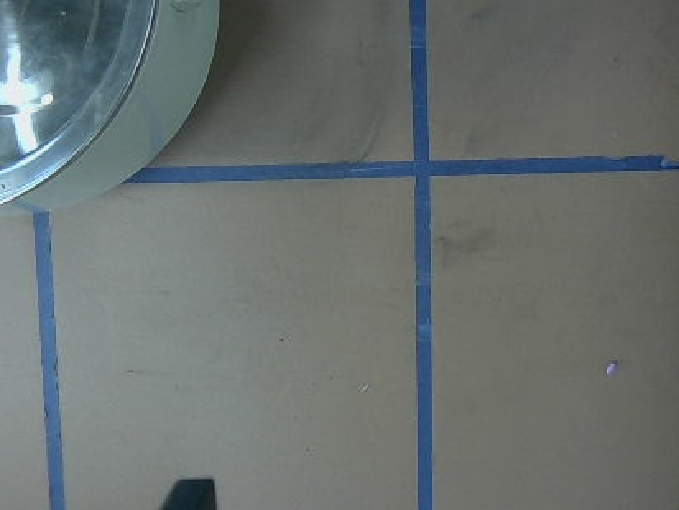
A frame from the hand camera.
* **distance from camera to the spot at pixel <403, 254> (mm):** 486
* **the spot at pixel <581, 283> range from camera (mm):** 481
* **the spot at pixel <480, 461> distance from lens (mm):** 505
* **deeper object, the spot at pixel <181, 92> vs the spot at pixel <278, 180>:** spot at pixel <278, 180>
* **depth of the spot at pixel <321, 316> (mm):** 496
